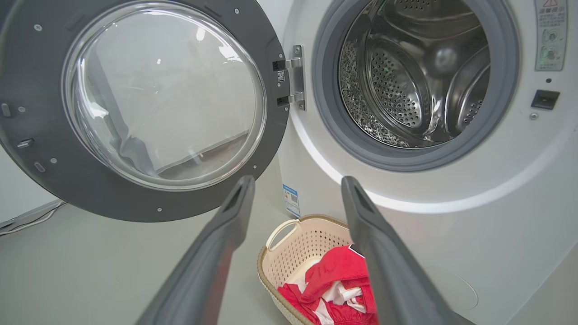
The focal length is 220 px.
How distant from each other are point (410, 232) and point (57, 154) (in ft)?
1.890

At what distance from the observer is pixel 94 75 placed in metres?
0.273

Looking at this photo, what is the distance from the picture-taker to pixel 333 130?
1.565 ft

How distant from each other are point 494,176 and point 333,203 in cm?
31.4

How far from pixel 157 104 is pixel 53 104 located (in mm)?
118

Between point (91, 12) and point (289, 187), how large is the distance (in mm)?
532

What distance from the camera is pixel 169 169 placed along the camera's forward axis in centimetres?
37.2

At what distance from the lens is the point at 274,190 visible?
34.28 inches

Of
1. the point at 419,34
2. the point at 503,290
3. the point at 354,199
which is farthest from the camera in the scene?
the point at 419,34

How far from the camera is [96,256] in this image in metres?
0.670

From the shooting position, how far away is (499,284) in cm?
34.1

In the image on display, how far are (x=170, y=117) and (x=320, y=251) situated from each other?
471mm

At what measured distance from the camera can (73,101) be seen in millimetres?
273

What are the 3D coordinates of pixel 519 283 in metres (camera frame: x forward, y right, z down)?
(0.318, 0.354, 0.185)

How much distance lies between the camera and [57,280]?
599 mm

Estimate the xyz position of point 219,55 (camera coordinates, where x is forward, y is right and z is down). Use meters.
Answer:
(0.349, -0.109, -0.168)

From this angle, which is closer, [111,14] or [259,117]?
[111,14]

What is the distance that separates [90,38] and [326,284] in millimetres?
522

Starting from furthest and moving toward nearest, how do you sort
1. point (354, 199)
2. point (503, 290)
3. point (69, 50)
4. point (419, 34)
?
point (419, 34)
point (503, 290)
point (69, 50)
point (354, 199)

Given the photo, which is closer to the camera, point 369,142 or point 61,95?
point 61,95

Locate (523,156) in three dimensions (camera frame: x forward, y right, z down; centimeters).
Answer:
(26.9, 29.9, -0.7)

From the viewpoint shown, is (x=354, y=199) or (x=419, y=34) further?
(x=419, y=34)

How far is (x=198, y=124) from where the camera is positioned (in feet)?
1.228
